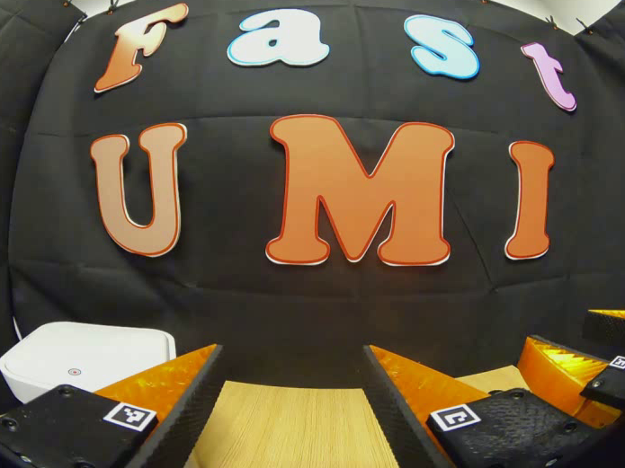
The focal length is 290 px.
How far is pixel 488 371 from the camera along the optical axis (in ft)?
1.90

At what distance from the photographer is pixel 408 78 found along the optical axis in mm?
478

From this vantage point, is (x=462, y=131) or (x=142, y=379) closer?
(x=142, y=379)

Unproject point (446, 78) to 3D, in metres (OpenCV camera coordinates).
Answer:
(0.289, -0.357, 0.471)

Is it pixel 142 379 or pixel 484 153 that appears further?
pixel 484 153

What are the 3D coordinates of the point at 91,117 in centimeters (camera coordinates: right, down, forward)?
(-53.9, -31.9, 49.6)

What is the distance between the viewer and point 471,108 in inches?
18.58

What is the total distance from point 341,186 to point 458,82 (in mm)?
369

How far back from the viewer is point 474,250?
500 mm

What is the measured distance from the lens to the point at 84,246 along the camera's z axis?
509 millimetres

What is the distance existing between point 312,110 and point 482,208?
392mm

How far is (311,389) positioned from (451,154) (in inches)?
26.89

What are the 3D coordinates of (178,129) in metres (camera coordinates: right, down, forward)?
(-0.265, -0.235, 0.494)

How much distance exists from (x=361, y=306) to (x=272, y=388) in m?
0.36

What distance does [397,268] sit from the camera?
514mm

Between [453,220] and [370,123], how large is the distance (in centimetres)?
25.7

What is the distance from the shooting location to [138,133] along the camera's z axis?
1.673ft

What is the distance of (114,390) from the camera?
2.93 inches

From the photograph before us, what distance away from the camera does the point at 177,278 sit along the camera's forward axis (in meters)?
0.55

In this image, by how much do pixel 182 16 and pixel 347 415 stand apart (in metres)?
1.19
